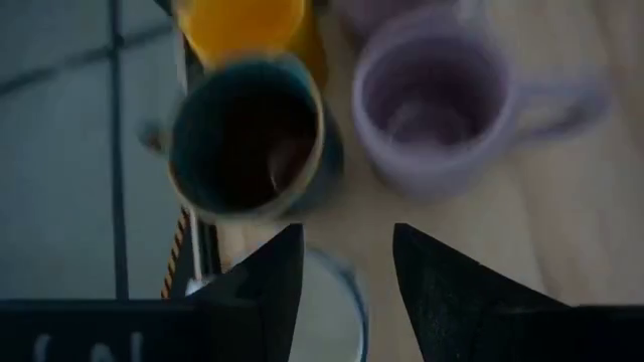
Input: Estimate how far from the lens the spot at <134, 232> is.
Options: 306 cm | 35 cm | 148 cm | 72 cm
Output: 148 cm
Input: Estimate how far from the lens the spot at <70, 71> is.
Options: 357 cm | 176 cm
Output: 176 cm
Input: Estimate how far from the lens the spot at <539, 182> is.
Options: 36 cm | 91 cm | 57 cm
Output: 36 cm
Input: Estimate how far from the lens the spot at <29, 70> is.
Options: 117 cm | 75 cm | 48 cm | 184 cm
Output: 184 cm
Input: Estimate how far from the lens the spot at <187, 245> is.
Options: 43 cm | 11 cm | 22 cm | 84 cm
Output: 43 cm
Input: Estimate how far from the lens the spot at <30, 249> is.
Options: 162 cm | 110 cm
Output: 162 cm
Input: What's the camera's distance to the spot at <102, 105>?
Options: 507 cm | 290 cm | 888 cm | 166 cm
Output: 166 cm
